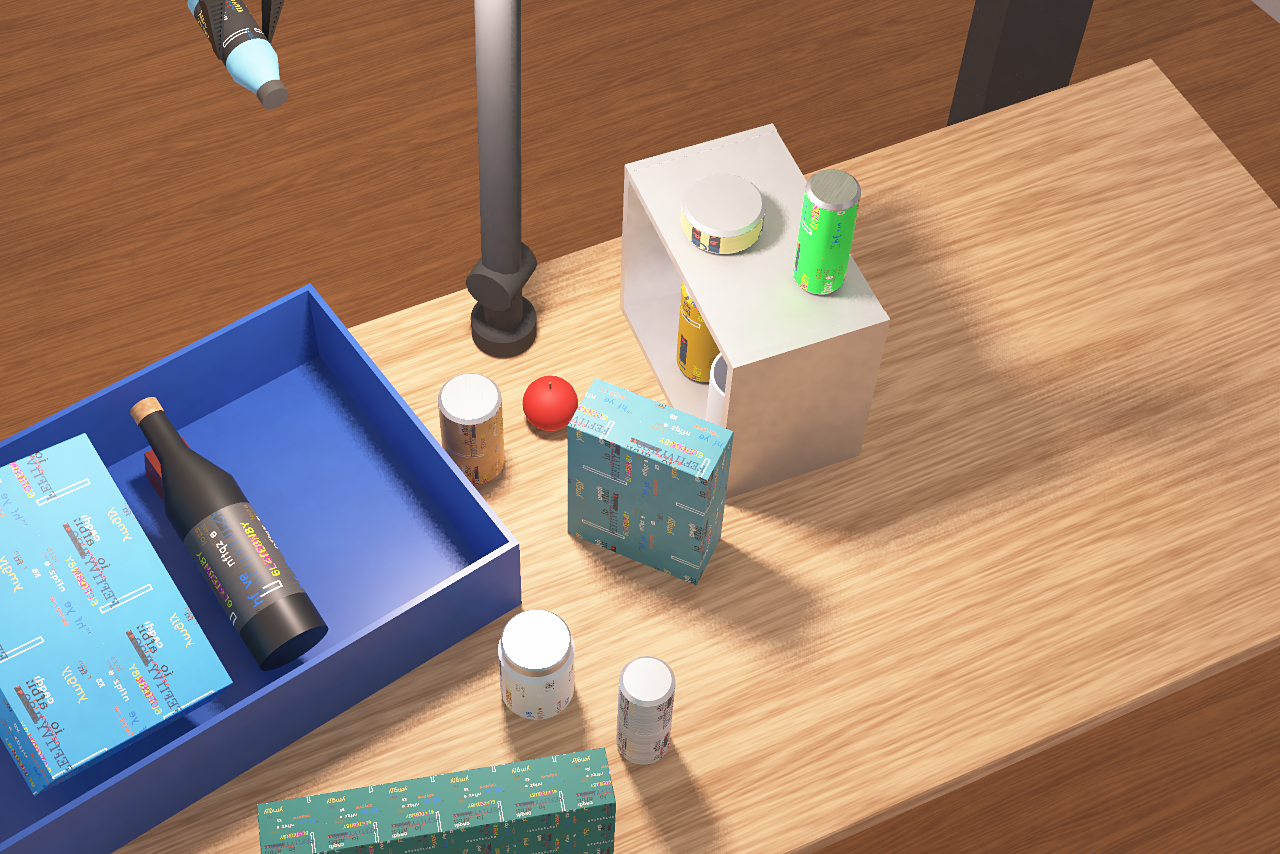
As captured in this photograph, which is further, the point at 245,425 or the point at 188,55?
the point at 188,55

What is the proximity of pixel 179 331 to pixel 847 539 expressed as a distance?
152.1 centimetres

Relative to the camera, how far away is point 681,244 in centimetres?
195.4

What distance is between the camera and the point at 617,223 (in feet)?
10.937

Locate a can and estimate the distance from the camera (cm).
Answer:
(473, 426), 197.1 cm

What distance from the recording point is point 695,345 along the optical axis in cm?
208.4

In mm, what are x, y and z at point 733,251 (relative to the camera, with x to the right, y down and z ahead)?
(95, -178, 1942)

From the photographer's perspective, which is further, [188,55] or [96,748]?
[188,55]

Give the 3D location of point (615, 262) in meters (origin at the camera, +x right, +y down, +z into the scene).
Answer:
(-0.029, -0.193, 2.250)

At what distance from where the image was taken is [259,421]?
6.894 feet

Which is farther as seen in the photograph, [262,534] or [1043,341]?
[1043,341]

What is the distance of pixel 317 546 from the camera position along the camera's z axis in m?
2.013

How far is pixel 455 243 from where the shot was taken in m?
3.296

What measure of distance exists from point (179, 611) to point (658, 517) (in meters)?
0.476

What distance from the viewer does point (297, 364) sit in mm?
2141

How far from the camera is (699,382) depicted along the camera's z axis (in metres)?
2.140

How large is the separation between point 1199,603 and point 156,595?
3.487ft

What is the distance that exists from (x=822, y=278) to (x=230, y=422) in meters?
0.675
